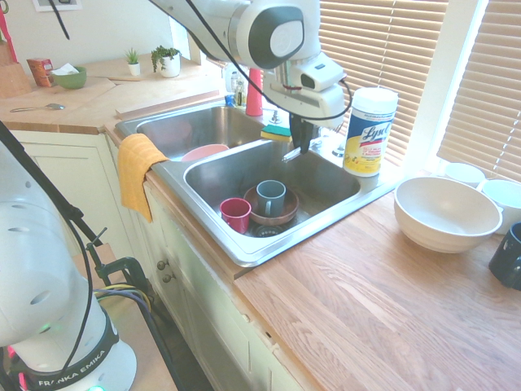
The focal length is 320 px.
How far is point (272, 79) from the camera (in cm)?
64.0
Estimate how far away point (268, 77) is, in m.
0.647
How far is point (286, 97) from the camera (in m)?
0.634
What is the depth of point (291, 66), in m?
0.546
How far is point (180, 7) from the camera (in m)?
0.462
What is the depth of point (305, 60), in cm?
53.9
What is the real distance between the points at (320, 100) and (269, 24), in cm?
16.8
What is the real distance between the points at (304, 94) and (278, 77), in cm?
5.6
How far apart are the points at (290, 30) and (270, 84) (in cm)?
19.6
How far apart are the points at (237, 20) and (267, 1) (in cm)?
4.9
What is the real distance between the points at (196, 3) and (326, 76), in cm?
22.8
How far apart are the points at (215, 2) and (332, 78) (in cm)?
21.9
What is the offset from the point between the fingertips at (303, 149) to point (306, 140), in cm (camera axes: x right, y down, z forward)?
0.3, -1.5, -3.1
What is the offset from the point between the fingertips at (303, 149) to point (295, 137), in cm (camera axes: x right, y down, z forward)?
-1.9, -2.3, -2.1
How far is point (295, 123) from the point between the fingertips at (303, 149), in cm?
6.9
